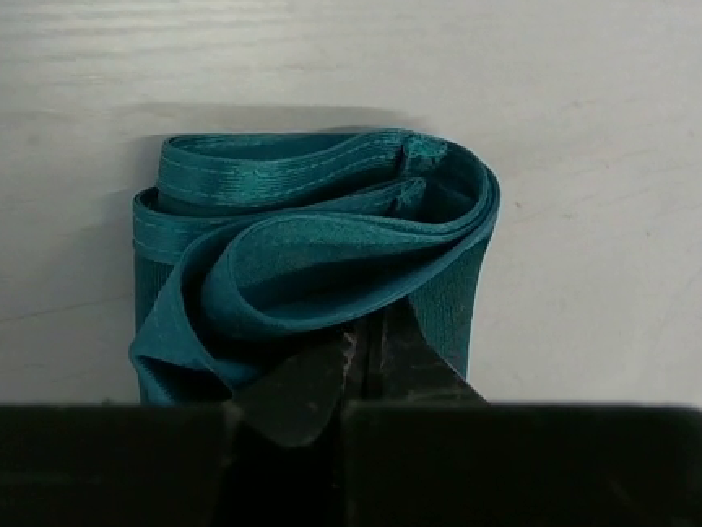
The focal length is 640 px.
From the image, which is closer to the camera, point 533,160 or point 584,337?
point 533,160

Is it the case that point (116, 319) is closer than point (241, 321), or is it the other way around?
point (241, 321)

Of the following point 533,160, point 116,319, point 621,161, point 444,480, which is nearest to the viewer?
point 444,480

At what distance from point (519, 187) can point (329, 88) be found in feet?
0.216

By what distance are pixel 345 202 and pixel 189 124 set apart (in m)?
0.033

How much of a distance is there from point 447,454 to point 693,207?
0.227 metres

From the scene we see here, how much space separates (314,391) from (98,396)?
6.2 centimetres

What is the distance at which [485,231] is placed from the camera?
134 mm

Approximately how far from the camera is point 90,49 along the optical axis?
11.0 centimetres

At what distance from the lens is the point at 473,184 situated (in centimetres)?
13.8

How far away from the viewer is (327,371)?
0.095 metres

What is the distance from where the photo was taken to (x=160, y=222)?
112 millimetres

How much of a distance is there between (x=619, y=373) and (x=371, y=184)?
14.3 cm

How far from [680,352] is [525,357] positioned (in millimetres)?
93

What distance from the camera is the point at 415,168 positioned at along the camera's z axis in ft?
0.449

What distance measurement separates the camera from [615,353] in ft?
0.731

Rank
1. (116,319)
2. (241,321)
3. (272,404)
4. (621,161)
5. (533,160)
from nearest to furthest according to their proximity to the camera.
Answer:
(272,404) → (241,321) → (116,319) → (533,160) → (621,161)

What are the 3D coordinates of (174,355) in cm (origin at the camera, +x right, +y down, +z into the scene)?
(-2.8, 1.5, 10.5)

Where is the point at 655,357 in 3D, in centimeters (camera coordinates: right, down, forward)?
(11.7, 3.6, 23.8)

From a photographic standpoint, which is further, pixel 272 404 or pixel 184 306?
pixel 184 306

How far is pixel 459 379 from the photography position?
0.091 meters

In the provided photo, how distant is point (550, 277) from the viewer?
191 millimetres

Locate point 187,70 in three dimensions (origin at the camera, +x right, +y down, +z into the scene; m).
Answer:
(-0.030, -0.036, 0.119)
